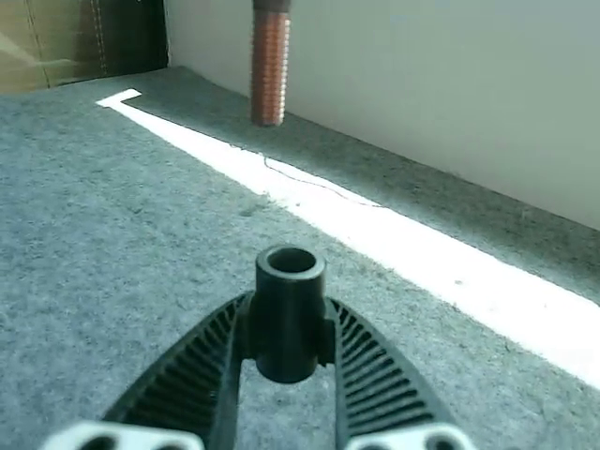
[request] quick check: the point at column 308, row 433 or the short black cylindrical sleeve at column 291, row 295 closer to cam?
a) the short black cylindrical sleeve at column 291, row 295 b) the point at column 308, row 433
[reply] a) the short black cylindrical sleeve at column 291, row 295
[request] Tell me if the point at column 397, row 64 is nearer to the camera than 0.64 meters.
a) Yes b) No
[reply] a) Yes
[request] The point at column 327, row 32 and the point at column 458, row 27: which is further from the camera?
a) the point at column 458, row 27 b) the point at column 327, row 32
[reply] b) the point at column 327, row 32
